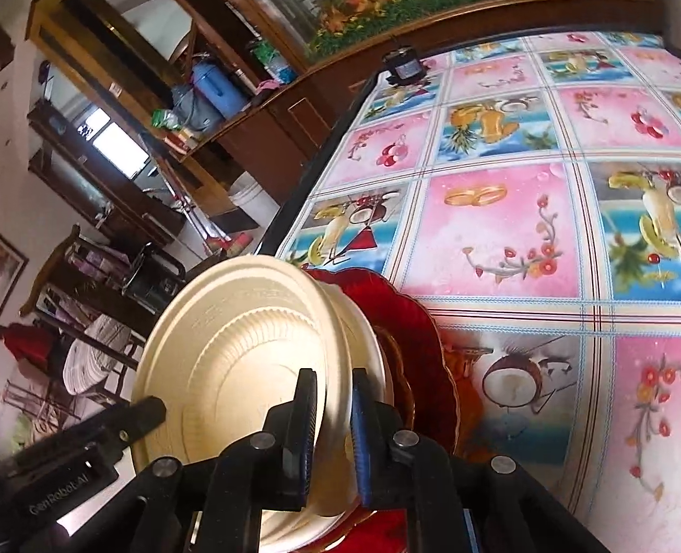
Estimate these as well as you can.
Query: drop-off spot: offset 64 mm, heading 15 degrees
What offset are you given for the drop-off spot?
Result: The offset for the drop-off spot is 64 mm.
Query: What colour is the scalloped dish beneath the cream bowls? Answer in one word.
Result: Red
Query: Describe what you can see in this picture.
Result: Your gripper is at a stack of cream bowls on a red scalloped dish, beside a table with a colourful patterned cover, with chairs and wooden furniture in the background.
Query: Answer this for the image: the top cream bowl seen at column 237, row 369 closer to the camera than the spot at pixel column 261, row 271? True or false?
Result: false
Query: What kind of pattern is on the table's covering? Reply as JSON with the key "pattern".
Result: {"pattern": "squares with fruit, drinks and flowers"}
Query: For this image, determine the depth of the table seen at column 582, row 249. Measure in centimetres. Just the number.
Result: 16.3
